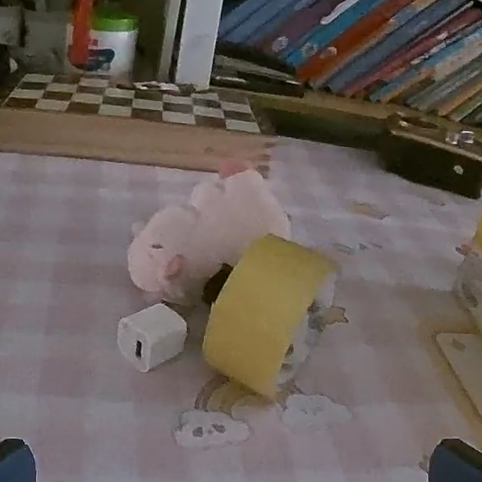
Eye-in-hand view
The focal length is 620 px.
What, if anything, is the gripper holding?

Nothing.

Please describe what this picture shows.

A pink plush toy, a roll of yellow tape and a small white charger cube rest on a pale checked tablecloth, with a checkered board and a row of books behind them.

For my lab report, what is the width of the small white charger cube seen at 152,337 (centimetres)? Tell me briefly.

Just about 4 cm.

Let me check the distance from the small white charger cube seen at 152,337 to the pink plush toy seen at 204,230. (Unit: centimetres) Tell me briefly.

My estimate is 8 cm.

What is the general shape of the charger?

Roughly a cube.

